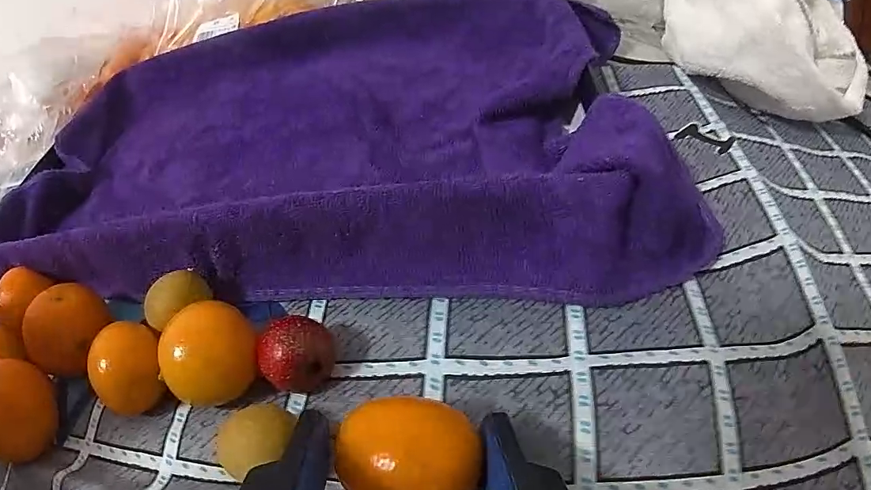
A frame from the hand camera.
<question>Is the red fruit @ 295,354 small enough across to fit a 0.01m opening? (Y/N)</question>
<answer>N</answer>
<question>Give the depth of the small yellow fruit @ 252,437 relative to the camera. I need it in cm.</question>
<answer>12.4cm</answer>
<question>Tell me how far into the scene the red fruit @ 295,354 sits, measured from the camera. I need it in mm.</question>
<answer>139mm</answer>
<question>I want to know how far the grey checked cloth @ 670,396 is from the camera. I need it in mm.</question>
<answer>120mm</answer>
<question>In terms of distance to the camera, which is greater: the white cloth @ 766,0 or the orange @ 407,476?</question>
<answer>The white cloth</answer>
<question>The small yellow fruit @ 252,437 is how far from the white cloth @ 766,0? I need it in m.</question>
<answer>0.288m</answer>
